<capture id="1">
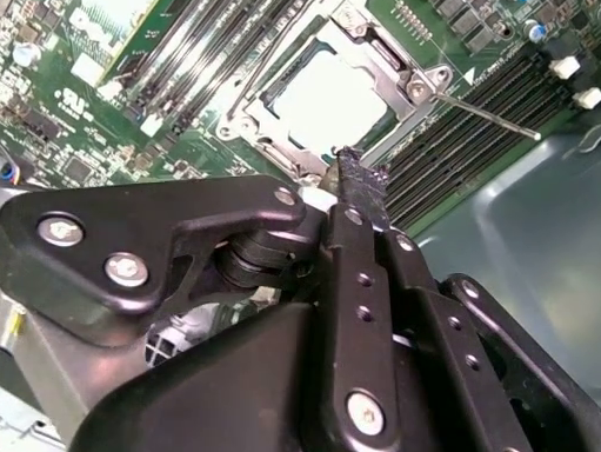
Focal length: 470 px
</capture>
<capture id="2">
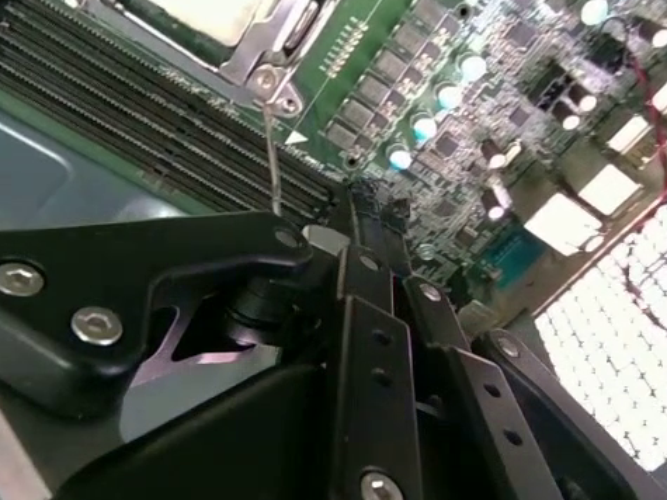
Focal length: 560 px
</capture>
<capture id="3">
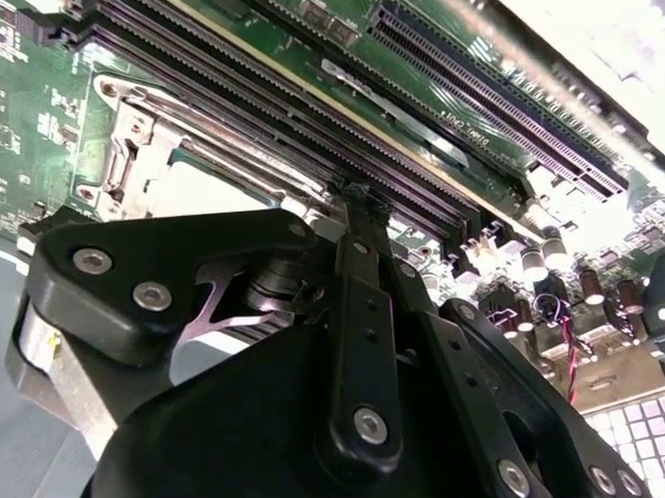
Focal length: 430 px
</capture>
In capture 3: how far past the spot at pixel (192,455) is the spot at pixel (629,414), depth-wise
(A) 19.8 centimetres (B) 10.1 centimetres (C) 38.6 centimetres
B
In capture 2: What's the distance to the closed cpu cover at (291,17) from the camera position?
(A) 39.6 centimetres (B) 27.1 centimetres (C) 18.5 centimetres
C
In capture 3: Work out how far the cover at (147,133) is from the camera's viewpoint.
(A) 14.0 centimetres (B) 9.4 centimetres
A
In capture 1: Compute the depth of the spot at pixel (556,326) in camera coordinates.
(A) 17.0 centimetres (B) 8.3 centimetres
A
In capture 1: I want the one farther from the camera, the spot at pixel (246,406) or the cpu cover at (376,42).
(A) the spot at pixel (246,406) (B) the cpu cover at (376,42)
B
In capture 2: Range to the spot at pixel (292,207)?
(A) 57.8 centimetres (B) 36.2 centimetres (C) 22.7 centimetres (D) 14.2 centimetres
C
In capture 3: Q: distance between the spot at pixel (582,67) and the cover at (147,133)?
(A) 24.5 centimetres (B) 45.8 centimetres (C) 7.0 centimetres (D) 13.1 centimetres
D
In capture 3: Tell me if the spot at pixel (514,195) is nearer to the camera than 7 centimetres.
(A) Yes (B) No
B
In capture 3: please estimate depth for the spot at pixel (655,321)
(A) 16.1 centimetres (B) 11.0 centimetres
A
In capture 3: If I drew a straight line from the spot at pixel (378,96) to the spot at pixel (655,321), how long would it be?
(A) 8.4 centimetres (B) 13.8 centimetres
B
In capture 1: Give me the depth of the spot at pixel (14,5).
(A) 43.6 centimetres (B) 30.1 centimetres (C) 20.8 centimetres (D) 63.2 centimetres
C
